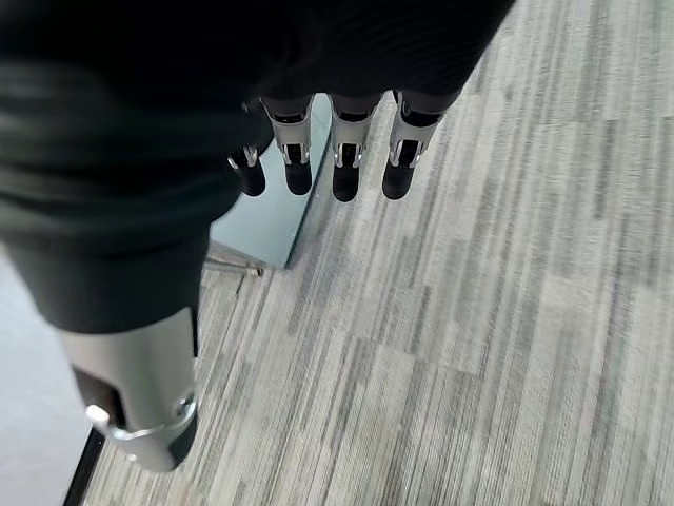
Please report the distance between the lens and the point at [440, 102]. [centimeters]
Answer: 9.2 centimeters
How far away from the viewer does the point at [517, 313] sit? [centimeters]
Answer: 56.4 centimeters
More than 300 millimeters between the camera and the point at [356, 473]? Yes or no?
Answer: yes
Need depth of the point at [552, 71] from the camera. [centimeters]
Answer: 64.7 centimeters
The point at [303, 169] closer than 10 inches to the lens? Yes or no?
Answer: yes
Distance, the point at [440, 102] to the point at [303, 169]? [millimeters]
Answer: 84 millimeters
